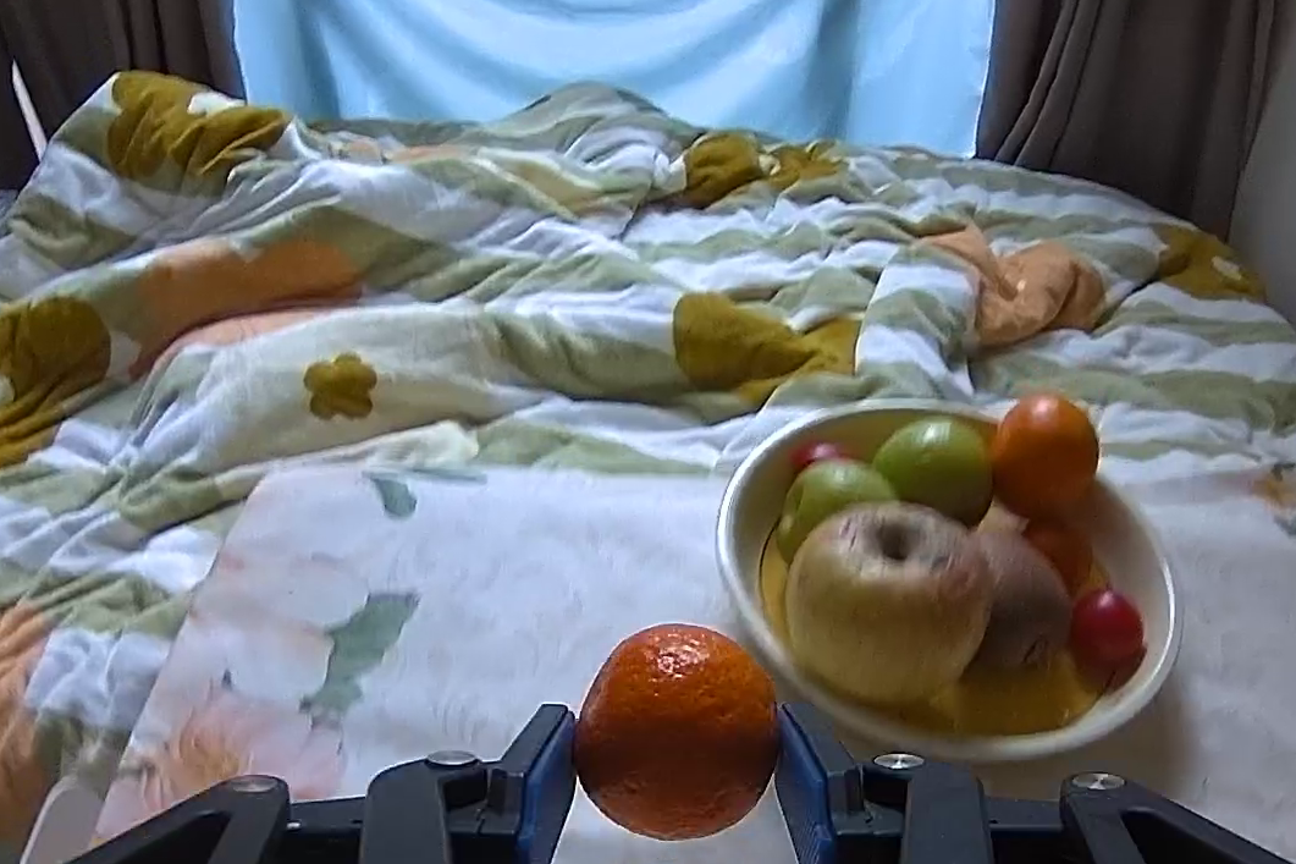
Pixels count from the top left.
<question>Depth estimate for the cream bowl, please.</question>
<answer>The camera is 37.0 cm from the cream bowl.</answer>
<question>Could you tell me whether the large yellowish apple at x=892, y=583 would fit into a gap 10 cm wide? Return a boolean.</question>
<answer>True</answer>
